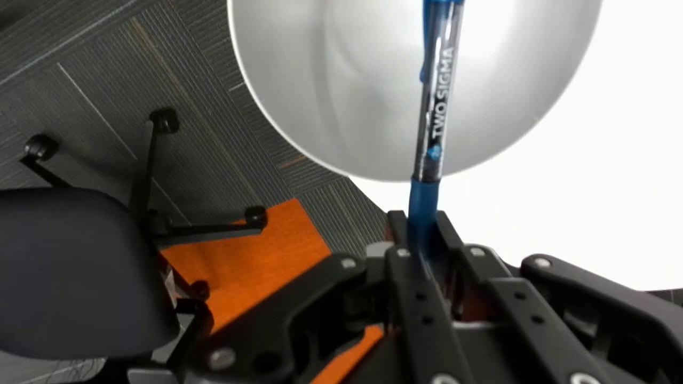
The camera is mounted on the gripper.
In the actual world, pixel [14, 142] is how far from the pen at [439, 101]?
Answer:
1.343 meters
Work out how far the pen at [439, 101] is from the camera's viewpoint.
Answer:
0.127 meters
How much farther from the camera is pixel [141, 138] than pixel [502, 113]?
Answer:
0.832 meters
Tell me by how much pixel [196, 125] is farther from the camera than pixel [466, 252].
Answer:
0.905 meters
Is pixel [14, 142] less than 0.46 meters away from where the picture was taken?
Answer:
no
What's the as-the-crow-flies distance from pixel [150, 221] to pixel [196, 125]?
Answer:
0.277 meters
